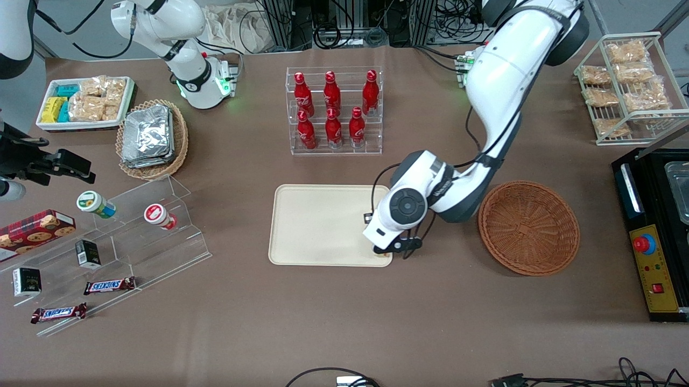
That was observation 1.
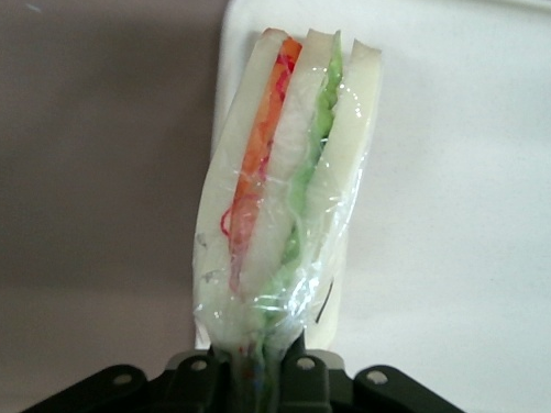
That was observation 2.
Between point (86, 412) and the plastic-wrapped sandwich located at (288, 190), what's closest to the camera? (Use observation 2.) point (86, 412)
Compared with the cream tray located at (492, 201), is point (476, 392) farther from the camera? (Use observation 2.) yep
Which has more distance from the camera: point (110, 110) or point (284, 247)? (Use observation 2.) point (110, 110)
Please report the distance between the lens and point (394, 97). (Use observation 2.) about 7.8 inches
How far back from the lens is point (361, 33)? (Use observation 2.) about 7.4 inches
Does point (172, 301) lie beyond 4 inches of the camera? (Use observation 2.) yep
